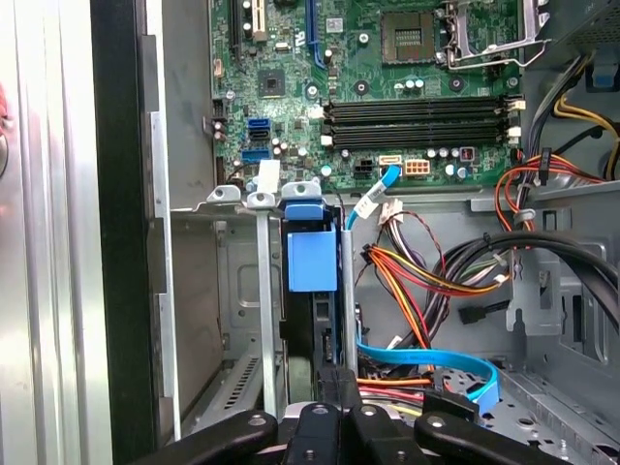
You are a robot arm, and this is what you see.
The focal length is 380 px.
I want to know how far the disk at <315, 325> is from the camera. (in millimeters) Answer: 174 mm
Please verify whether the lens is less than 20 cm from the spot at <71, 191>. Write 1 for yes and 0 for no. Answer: 0
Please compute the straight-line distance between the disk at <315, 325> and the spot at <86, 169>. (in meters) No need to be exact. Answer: 0.27 m
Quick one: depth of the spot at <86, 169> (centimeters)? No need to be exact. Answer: 33 cm
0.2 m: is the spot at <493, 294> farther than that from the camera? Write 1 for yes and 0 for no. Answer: 1
